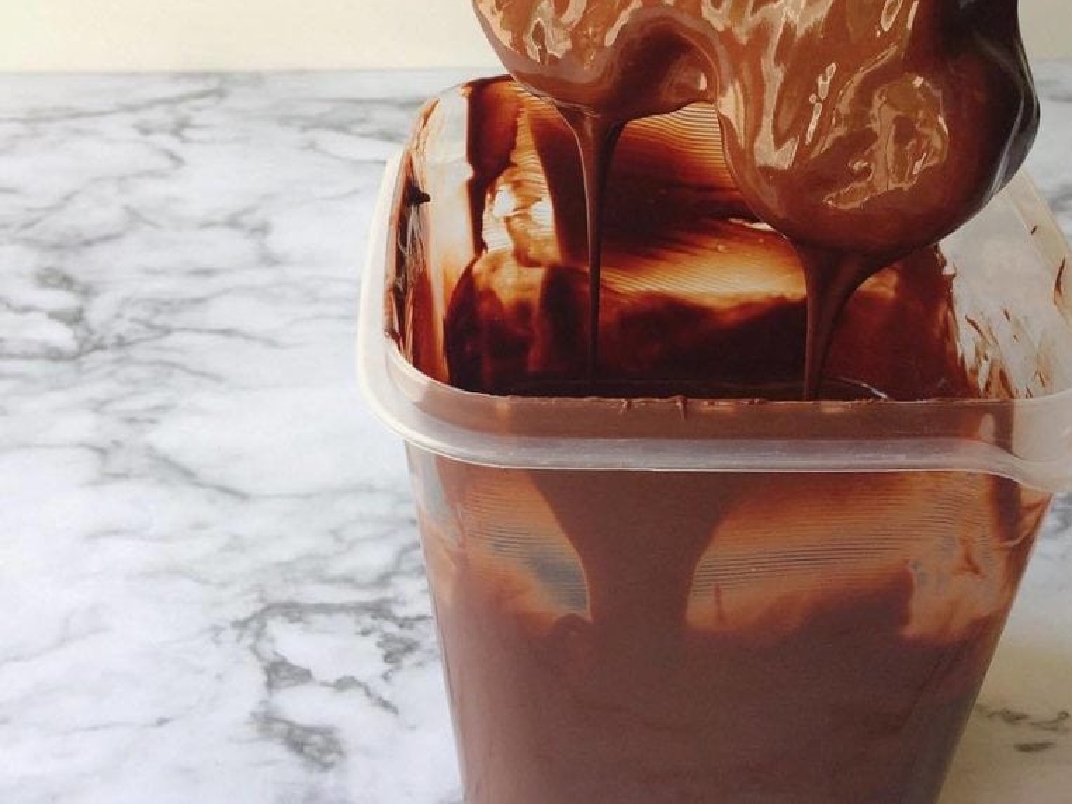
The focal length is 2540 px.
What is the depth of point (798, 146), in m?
0.40
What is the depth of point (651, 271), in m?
0.51
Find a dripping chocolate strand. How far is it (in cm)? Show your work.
Pixel: (595, 186)
Edges: (592, 113), (592, 381)
Size in the image = 381 - 113 = 268 px
True size ~ 4.7 cm
Distance = focal length * true size / size in the image = 2540 * 4.7 / 268 = 44.5 cm
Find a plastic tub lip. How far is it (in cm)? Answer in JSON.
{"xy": [708, 422], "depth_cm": 38.5}
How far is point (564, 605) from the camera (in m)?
0.40
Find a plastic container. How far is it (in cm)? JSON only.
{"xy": [732, 530], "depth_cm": 39.6}
